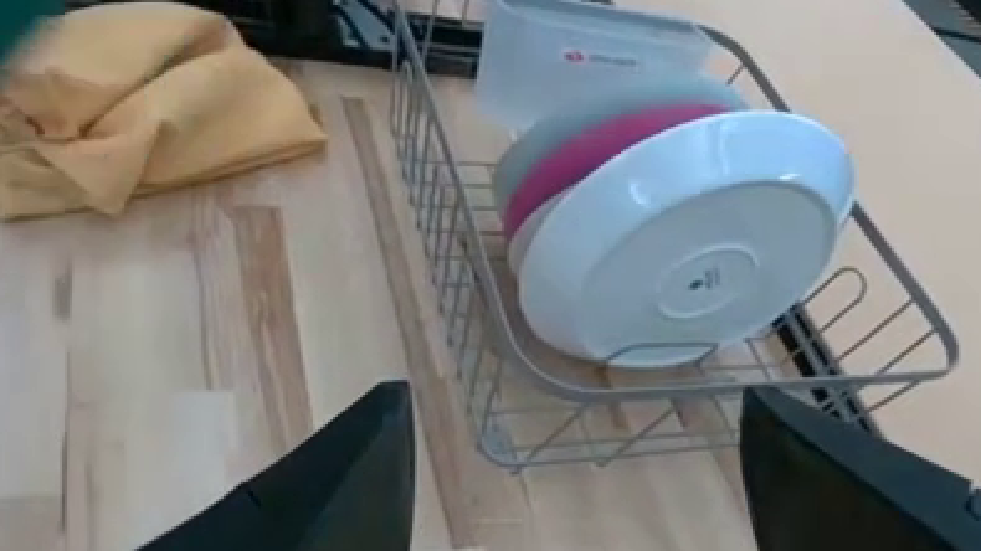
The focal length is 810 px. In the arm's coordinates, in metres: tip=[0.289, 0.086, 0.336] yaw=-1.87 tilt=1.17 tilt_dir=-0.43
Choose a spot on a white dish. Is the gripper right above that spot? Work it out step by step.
White dish: pixel (681, 249)
Spot straight below the gripper: below the picture
Offset right in the picture ≈ 0.150 m
Offset up in the picture ≈ 0.293 m
Picture right, in the arm's axes = (cos(yaw), sin(yaw)) = (cos(-1.87), sin(-1.87)) = (-0.295, -0.956)
Picture up, in the arm's axes = (-sin(yaw), cos(yaw)) = (0.956, -0.295)
Move = offset right · picture right + offset up · picture up = 0.150 · (-0.295, -0.956) + 0.293 · (0.956, -0.295) = (0.236, -0.230) m
Goal = tip + move = (0.289, 0.086) + (0.236, -0.230) = (0.525, -0.144) m
Length of the move = √(0.236² + (-0.230)²) = 0.330 m
Lined up (within 0.02 m)? 0.330 ≥ 0.02, so no
